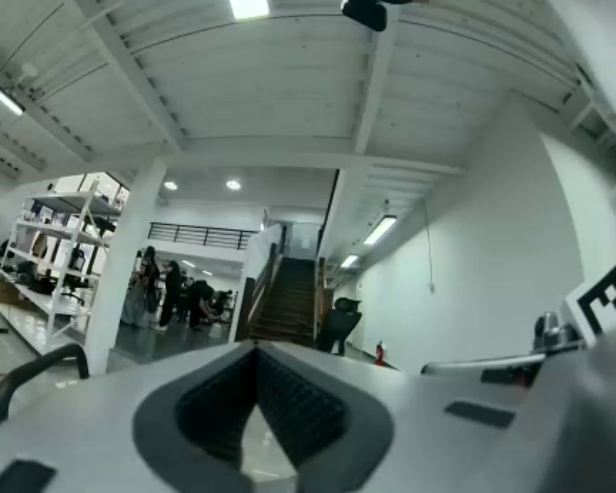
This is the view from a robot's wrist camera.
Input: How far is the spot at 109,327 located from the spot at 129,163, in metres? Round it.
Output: about 2.04 m
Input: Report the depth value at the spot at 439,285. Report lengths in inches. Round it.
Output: about 102 in
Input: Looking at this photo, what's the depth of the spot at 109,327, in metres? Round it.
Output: about 1.55 m
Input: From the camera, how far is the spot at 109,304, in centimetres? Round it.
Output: about 156 cm
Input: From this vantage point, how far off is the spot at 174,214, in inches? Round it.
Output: about 239 in
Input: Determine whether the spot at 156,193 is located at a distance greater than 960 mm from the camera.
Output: yep
